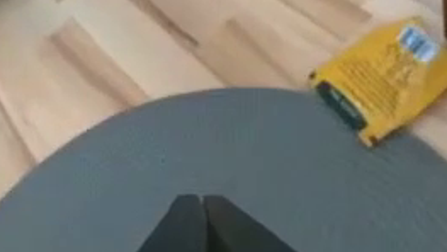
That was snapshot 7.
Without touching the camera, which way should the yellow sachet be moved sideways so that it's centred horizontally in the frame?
left

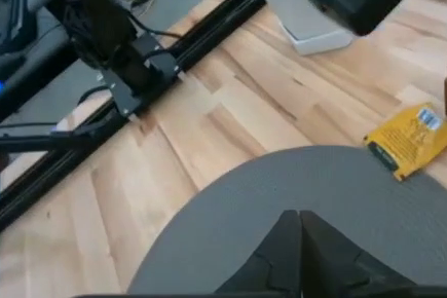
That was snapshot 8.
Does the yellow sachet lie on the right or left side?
right

